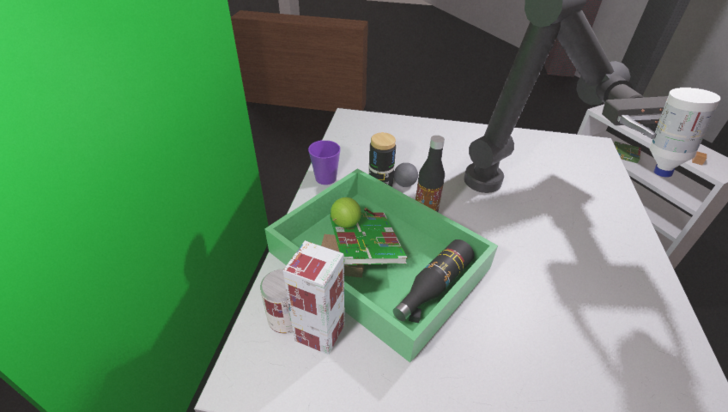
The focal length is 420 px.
(1) Distance of pixel column 380, row 250 relative to the ball seen at column 405, row 174? Don't use digits.
Solution: Two hundred eighty-six millimetres.
(2) Distance of pixel column 370, row 188 relative to the book seen at column 369, row 241? Don't use digits.
Solution: One hundred ninety-seven millimetres.
(3) Distance of the box seen at column 316, row 295 relative to pixel column 270, row 281? Don't use digits.
Solution: One hundred thirty-six millimetres.
(4) Distance of the bottle seen at column 432, row 175 relative to pixel column 388, row 270? Don't use digits.
Solution: Two hundred thirty-three millimetres.
(5) Distance of pixel column 594, row 222 relative to pixel column 498, row 159? Don't use digits.
Solution: Two hundred eighty-eight millimetres.
(6) Tell which is farther away: the ball seen at column 405, row 174 or the bottle seen at column 432, row 175.
Solution: The ball.
